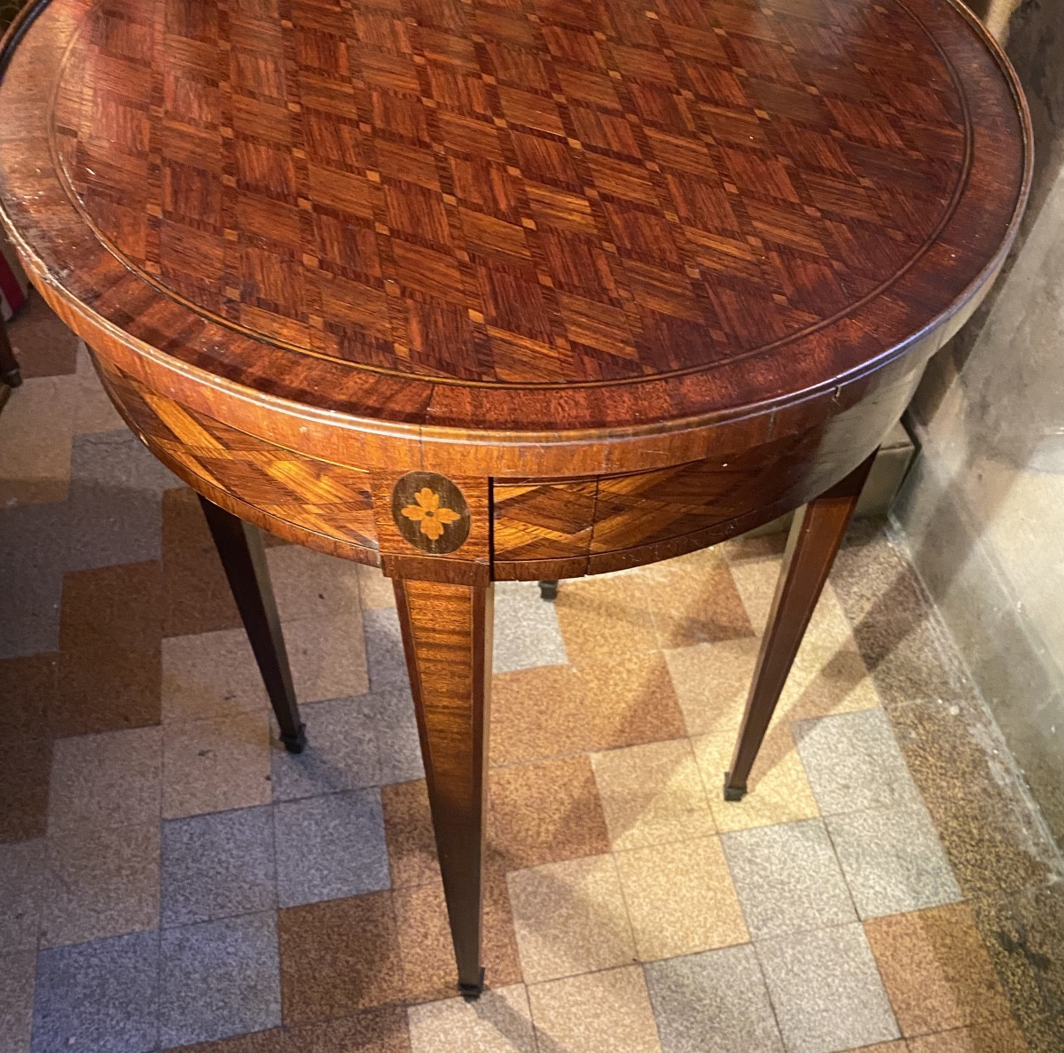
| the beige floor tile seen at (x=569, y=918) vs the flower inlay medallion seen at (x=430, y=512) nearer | flower inlay medallion |
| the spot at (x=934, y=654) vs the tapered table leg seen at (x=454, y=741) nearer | tapered table leg seen at (x=454, y=741) |
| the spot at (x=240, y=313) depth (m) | 1.34 |
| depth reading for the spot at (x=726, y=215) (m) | 1.43 |
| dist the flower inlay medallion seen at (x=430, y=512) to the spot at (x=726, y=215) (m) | 0.37 |
